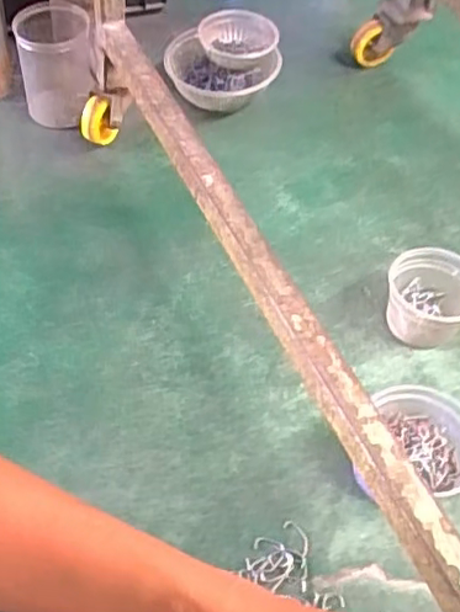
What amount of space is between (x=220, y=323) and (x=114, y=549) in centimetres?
54.9

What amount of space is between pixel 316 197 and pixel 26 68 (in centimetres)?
48.4

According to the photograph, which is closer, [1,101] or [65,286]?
[65,286]

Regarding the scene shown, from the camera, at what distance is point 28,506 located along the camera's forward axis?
0.309 metres

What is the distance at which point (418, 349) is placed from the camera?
0.825m

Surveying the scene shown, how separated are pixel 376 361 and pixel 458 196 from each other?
32.0 cm

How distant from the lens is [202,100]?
1.067 m

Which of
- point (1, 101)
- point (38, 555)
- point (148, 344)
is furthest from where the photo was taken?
point (1, 101)

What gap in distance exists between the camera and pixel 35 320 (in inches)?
31.87

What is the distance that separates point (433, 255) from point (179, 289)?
0.293 m

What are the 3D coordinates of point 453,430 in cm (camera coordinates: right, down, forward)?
(21.6, 12.4, 71.4)

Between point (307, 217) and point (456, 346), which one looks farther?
point (307, 217)

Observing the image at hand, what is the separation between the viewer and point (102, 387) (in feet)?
2.533

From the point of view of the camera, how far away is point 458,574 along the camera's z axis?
1.637ft

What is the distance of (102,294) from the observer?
2.761 feet

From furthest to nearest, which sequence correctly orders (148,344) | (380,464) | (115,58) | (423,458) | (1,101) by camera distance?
1. (1,101)
2. (115,58)
3. (148,344)
4. (423,458)
5. (380,464)

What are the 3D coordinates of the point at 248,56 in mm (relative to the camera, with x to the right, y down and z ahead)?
(23, -368, 1083)

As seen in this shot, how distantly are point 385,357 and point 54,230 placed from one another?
0.433 metres

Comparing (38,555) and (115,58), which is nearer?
(38,555)

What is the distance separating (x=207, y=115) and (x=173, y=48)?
13.9cm

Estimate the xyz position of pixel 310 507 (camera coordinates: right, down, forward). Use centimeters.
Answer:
(7.8, 19.9, 69.2)

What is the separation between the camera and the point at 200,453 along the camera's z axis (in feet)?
2.374

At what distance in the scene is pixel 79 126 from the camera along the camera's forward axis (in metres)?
1.022
